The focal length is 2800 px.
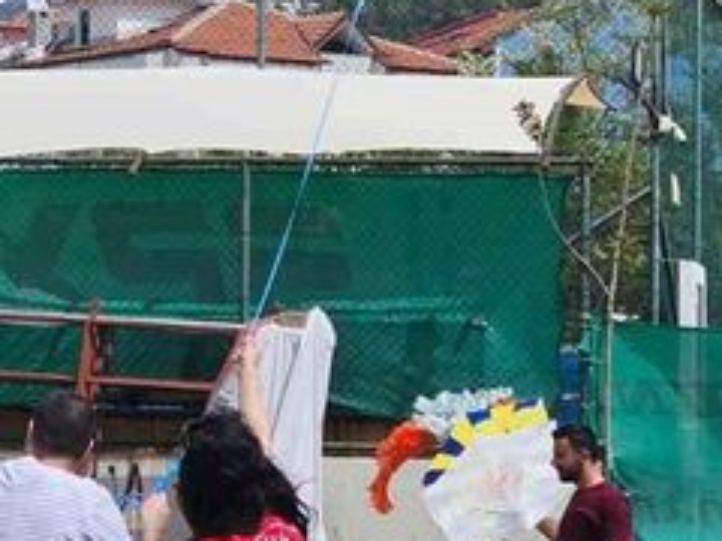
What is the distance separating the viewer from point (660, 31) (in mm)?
20262

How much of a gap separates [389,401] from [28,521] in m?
10.9

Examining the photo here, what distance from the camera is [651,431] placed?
17.4 meters

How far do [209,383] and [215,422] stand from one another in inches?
420

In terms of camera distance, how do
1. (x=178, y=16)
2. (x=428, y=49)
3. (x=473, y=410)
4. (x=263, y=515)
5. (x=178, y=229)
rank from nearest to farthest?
(x=263, y=515)
(x=473, y=410)
(x=178, y=229)
(x=178, y=16)
(x=428, y=49)

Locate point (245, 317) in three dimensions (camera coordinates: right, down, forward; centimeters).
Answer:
(-78, 31, 1888)

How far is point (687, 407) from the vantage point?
1737cm

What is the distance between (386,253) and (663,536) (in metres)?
3.08

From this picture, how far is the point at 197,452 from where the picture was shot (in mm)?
7667

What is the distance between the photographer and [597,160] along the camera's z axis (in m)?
21.7

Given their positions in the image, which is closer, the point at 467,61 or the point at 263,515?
the point at 263,515

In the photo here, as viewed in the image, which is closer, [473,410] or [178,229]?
[473,410]

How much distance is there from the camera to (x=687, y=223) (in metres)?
21.4

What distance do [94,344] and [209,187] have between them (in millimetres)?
1708

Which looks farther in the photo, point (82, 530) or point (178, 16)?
point (178, 16)

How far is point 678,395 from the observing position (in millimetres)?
17378

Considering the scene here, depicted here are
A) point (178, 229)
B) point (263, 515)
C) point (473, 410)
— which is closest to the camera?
point (263, 515)

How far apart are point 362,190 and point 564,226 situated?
4.69ft

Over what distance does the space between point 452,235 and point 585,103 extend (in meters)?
3.45

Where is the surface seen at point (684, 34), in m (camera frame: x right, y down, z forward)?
(2.43, -1.77, 21.10)

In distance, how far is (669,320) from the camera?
20.2 meters

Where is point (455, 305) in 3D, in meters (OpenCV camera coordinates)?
(0.64, 0.23, 18.94)

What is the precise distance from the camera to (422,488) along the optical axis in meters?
17.5
